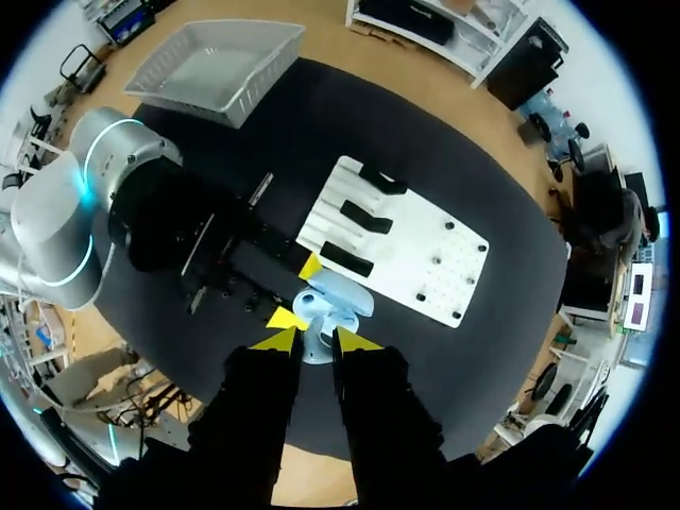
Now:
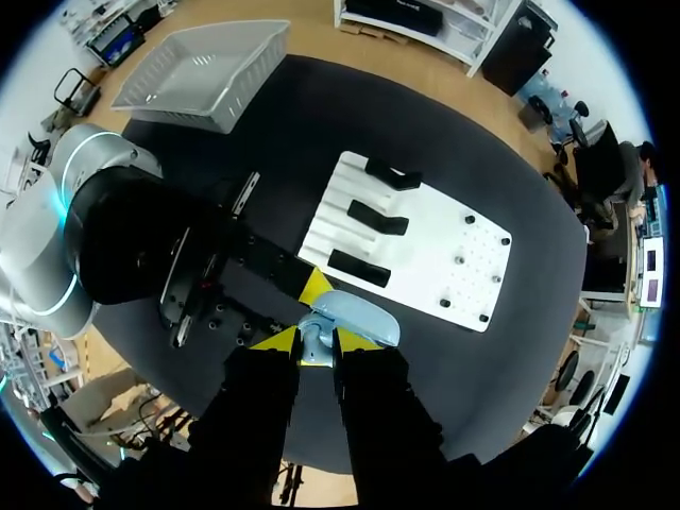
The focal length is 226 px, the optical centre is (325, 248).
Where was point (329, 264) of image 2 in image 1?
[321, 253]
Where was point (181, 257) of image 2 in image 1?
[204, 237]
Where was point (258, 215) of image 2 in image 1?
[266, 205]
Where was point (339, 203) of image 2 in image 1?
[333, 201]
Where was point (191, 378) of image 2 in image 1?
[186, 353]
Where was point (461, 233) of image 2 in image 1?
[440, 237]
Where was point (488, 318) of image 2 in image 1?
[460, 315]
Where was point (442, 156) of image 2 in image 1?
[430, 167]
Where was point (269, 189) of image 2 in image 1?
[272, 184]
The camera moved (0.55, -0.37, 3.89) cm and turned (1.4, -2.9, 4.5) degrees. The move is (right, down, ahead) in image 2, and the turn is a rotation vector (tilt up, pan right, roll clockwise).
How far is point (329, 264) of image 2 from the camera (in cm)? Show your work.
Match in image 1: (321, 253)
Lens distortion: small
With the camera's turn undone = (321, 253) rotated by (-1.4, 2.9, -4.5) degrees = (333, 258)
Parallax in y = 258 - 264 = -6 px, too small to triangulate
Depth by eye ~ 24.6 cm
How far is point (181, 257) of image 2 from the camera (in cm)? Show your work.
Match in image 1: (204, 237)
Lens distortion: too large to triangulate
Depth by eye ~ 11.4 cm
